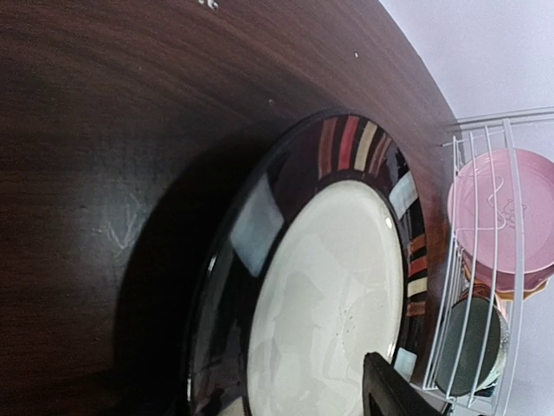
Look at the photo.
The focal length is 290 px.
Along the depth axis, the spot at x=402, y=185 lies beyond the spot at x=211, y=144 by 8.3 cm.
Along the depth axis, the spot at x=510, y=270 lies beyond the spot at x=254, y=316 by 17.8 cm.
Along the depth axis, the spot at x=401, y=37 lies beyond the spot at x=127, y=93 by 23.5 cm.
The distance between the lens and the spot at x=189, y=263 is 9.8 cm.
